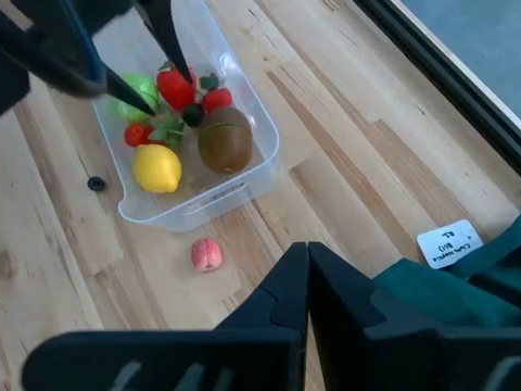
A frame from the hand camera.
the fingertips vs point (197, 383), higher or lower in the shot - higher
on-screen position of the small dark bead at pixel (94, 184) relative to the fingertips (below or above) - above
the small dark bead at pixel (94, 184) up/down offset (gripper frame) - 0.063 metres down
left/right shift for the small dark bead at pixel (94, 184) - 0.203 metres left
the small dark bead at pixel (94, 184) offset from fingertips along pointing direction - 0.262 metres
